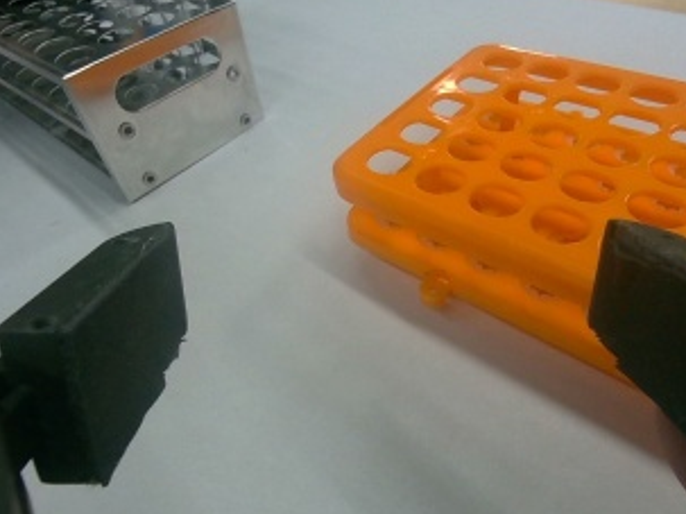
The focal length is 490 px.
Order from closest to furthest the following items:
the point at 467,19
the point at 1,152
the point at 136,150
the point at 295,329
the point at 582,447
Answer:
the point at 582,447
the point at 295,329
the point at 136,150
the point at 1,152
the point at 467,19

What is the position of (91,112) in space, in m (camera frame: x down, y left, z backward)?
(-0.069, 0.120, -0.236)

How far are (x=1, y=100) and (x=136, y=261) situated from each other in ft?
1.304

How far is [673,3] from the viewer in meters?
0.397

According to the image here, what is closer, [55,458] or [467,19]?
[55,458]

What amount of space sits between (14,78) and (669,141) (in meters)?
0.331

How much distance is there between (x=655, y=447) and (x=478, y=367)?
0.059 m

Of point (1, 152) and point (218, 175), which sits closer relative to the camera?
point (218, 175)

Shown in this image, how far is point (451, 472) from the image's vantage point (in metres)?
0.155

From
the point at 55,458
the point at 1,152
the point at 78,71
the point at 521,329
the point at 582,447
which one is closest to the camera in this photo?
the point at 55,458

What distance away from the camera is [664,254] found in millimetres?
78

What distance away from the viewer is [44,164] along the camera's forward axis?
0.314m

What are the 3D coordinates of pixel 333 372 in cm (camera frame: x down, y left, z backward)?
(4.3, 0.3, -18.5)

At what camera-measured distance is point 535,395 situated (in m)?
0.169

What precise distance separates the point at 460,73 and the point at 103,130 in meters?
0.176

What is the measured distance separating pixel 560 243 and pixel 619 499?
0.253 feet

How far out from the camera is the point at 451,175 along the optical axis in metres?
0.181

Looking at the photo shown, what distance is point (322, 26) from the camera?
1.328ft

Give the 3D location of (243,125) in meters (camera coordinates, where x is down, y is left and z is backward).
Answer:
(-0.082, 0.062, -0.306)

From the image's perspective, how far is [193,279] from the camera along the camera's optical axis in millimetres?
228

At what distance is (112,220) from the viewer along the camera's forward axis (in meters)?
0.266

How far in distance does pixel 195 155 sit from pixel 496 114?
0.174 m

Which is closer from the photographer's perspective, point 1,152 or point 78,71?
point 78,71
